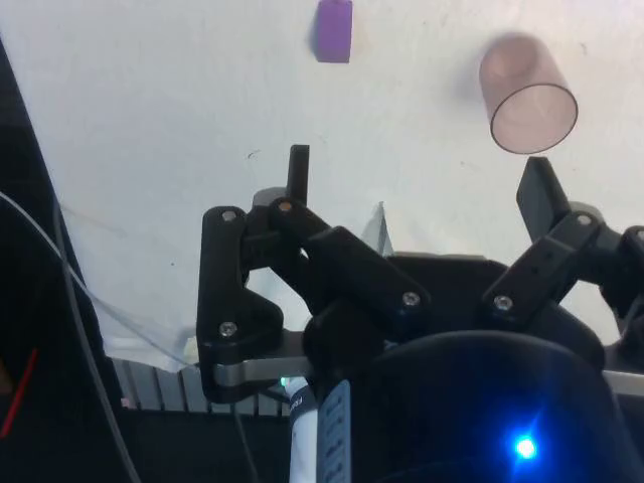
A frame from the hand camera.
> the depth at the cup @ (x=527, y=96), in centimeters?
49.3 cm
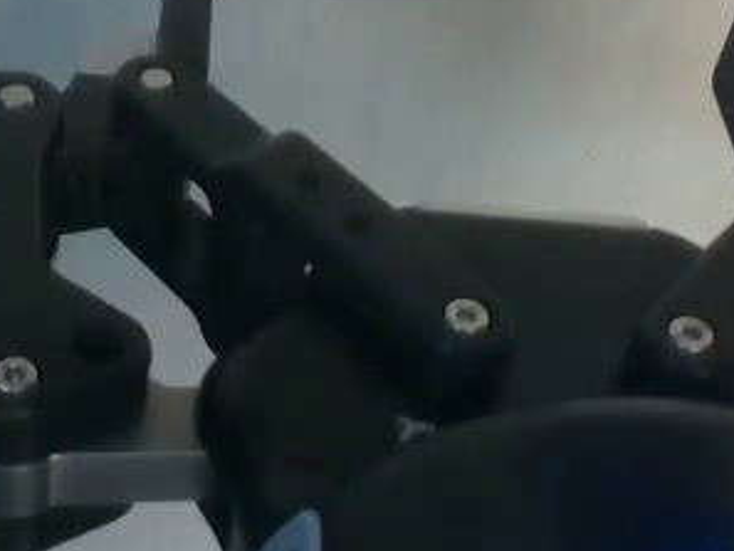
> the depth at the spot at pixel (x=732, y=542), in centimeters?
11.4 cm
